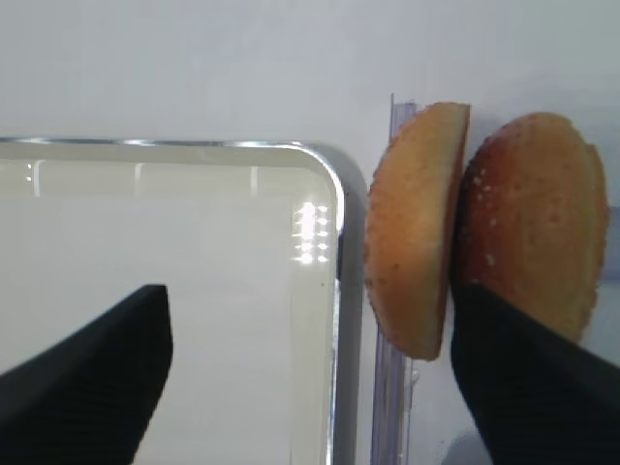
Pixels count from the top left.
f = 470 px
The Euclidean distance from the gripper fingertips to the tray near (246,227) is 14.3 cm.
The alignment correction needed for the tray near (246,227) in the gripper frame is 3.5 cm to the left and 3.2 cm down.
